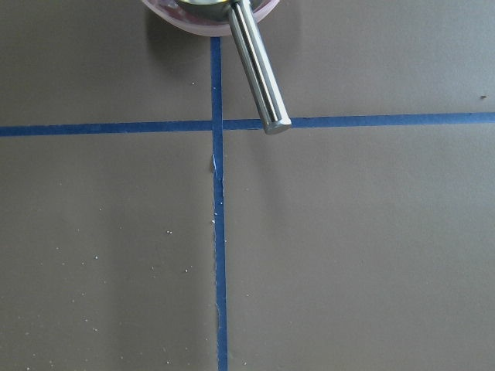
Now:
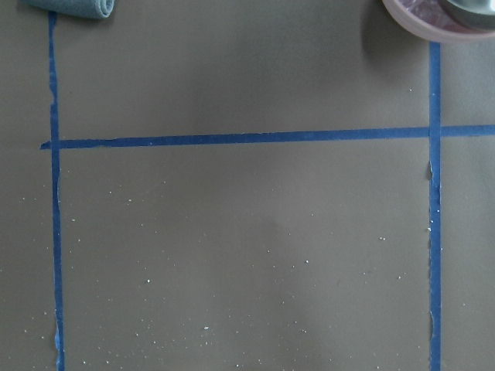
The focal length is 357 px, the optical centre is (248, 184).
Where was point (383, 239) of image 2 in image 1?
[170, 232]
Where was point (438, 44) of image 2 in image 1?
[218, 39]
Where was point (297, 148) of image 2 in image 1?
[84, 141]
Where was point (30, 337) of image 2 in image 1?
out of view
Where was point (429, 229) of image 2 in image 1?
[213, 222]
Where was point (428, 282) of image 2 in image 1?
[213, 274]
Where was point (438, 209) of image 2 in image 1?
[222, 202]
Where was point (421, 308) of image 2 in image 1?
[208, 300]
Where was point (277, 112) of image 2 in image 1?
[63, 104]
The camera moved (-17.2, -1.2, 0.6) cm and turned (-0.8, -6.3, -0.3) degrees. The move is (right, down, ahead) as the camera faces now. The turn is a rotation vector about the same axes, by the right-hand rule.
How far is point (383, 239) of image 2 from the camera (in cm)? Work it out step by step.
Same point in image 1: (170, 232)
Lens distortion: small
With the camera's turn undone = (170, 232) rotated by (0.8, 6.3, 0.3) degrees = (210, 226)
Parallax in x = 210 - 383 = -173 px
Pixels from centre = 210 - 248 = -38 px
Depth = (focal length · move right - pixels from centre · move ahead) / parallax = (357 · (-17.2) - (-38) · 0.6) / (-173) = (-6140.4 - (-22.8)) / (-173) = -6117.6 / (-173) = 35.4 cm
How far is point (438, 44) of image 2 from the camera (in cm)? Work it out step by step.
Same point in image 1: (218, 39)
Lens distortion: small
With the camera's turn undone = (218, 39) rotated by (0.8, 6.3, 0.3) degrees = (258, 34)
Parallax in x = 258 - 438 = -180 px
Pixels from centre = 258 - 248 = 10 px
Depth = (focal length · move right - pixels from centre · move ahead) / parallax = (357 · (-17.2) - 10 · 0.6) / (-180) = (-6140.4 - 6) / (-180) = -6146.4 / (-180) = 34.1 cm
